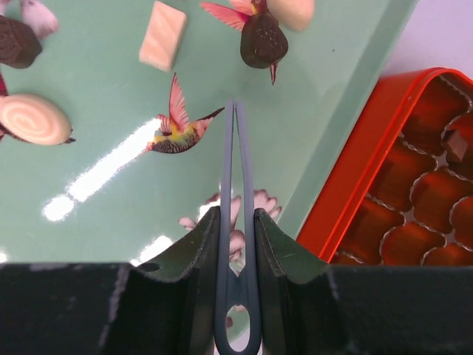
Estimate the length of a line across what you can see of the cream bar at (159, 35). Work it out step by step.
True size ≈ 2.0 cm
Endpoints: (145, 31), (179, 42)
Apparent size = √((179 − 145)² + (42 − 31)²) = 36 px
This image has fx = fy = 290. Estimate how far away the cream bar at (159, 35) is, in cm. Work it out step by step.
Depth = focal length × true size ÷ apparent size = 290 × 2.0 ÷ 36 = 16.1 cm
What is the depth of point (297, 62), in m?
0.203
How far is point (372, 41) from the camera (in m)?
0.210
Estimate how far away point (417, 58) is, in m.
0.227
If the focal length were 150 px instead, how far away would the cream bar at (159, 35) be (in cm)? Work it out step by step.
Depth = focal length × true size ÷ apparent size = 150 × 2.0 ÷ 36 = 8.3 cm
